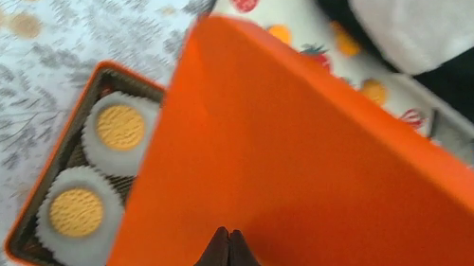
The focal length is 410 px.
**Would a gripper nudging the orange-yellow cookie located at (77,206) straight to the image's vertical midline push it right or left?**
right

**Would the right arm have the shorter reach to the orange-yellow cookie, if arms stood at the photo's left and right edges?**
no

